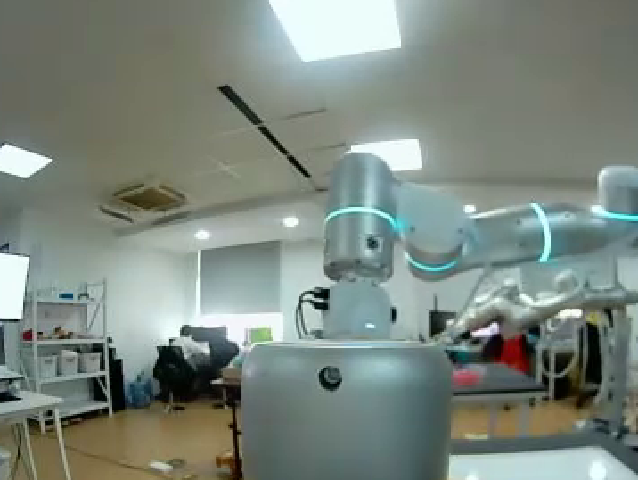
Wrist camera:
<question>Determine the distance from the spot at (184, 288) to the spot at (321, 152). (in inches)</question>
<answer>152.1</answer>
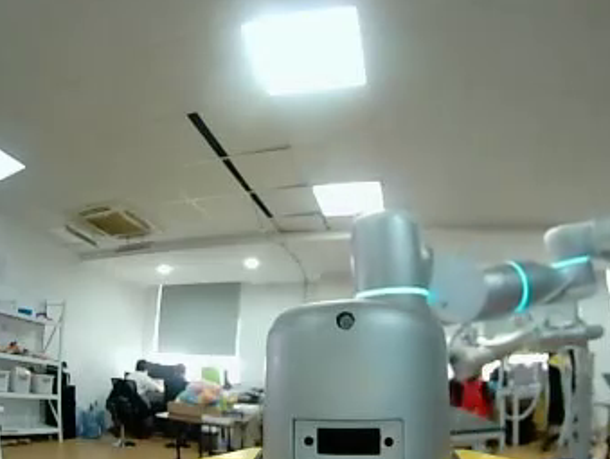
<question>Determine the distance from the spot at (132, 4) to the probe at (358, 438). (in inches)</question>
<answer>86.4</answer>
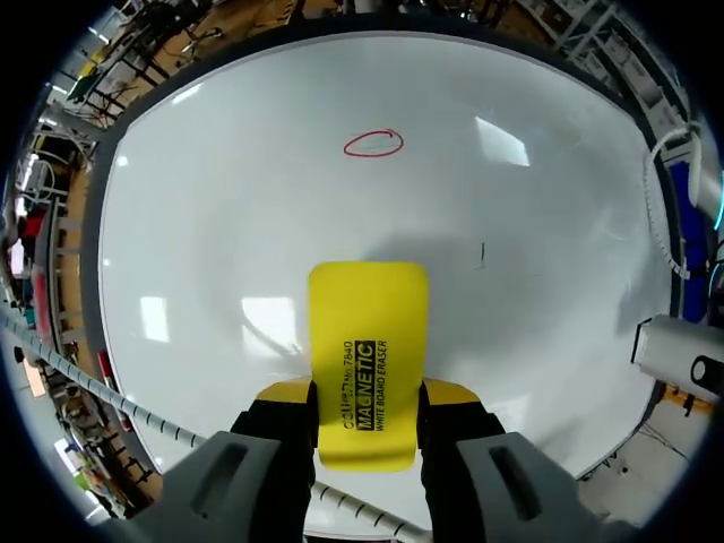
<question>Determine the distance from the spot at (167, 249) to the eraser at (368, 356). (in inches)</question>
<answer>7.9</answer>
